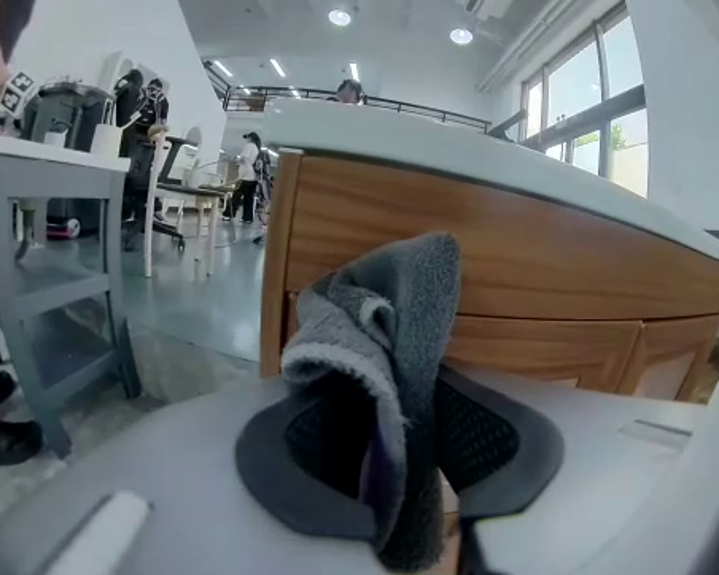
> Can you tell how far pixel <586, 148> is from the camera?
Approx. 2.40 m.
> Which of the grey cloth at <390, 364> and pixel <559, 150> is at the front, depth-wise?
The grey cloth at <390, 364>.
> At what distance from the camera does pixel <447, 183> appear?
Approx. 0.11 m.
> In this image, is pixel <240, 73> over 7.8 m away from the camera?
No.
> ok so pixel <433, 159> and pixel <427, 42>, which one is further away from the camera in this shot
Pixel <427, 42>.
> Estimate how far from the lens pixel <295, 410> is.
Approx. 0.07 m.
